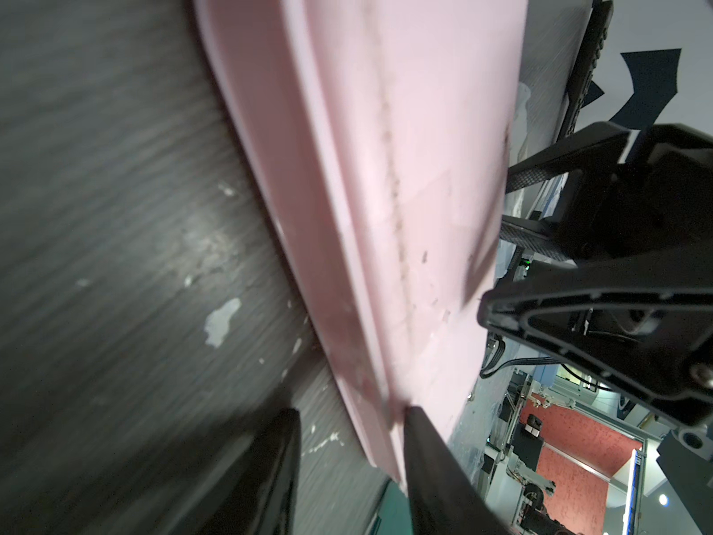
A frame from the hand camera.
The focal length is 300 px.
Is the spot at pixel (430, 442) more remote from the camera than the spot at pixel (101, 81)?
yes
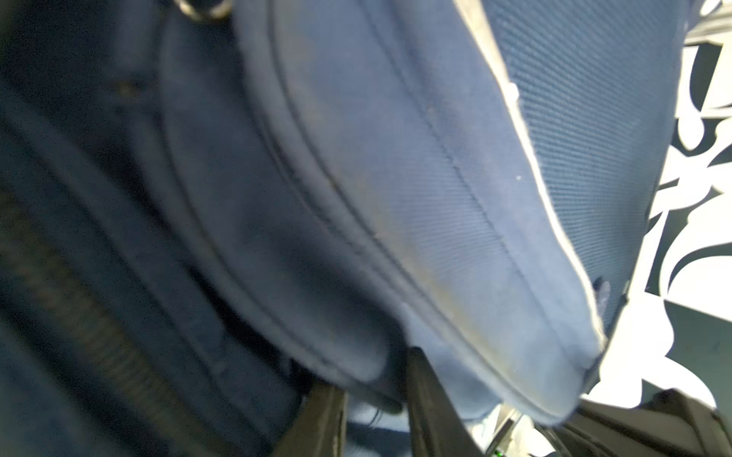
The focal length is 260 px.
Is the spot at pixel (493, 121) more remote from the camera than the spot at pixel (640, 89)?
no
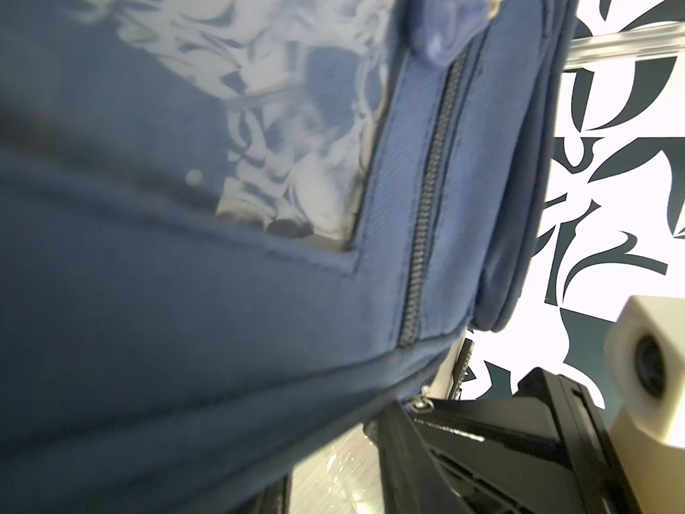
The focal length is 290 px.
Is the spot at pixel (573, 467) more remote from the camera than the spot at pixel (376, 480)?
no
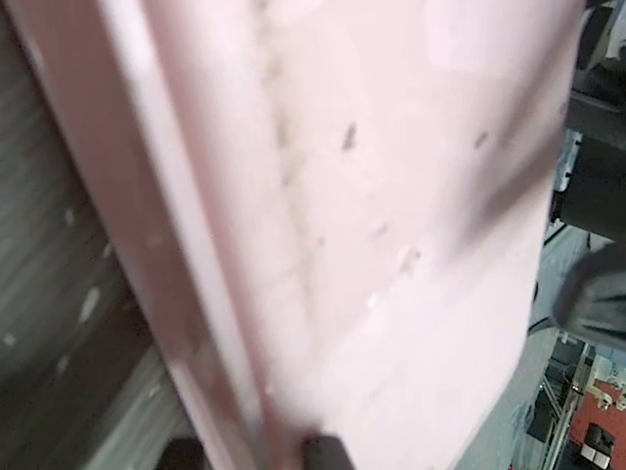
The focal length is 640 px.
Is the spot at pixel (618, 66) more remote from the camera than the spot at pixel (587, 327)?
yes
